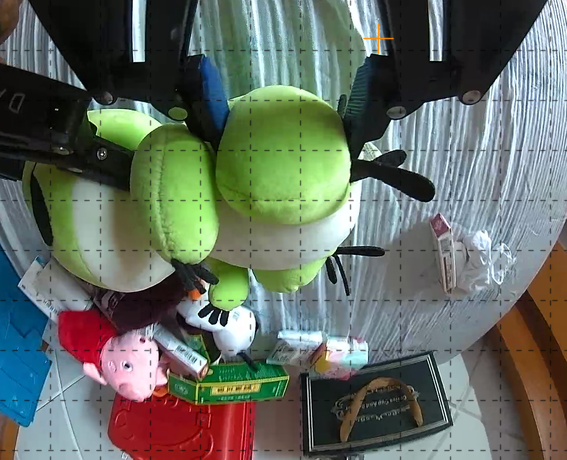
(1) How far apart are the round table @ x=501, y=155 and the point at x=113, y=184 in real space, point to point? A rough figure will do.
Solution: I'd say 338 millimetres.
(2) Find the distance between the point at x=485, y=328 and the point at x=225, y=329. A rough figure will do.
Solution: Just about 532 millimetres.
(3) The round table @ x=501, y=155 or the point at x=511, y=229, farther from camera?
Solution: The point at x=511, y=229, it's more distant.
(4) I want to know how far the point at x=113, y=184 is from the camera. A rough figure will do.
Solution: Its depth is about 105 millimetres.
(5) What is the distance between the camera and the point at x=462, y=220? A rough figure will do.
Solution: I'd say 252 millimetres.
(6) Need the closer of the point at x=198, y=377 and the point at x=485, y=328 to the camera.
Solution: The point at x=198, y=377 is the nearer one.
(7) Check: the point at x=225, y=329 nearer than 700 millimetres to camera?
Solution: Yep.
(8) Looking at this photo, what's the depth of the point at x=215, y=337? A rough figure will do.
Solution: The point at x=215, y=337 sits about 309 millimetres away.
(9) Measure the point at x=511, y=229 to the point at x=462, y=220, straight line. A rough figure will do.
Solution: It comes to 109 millimetres.
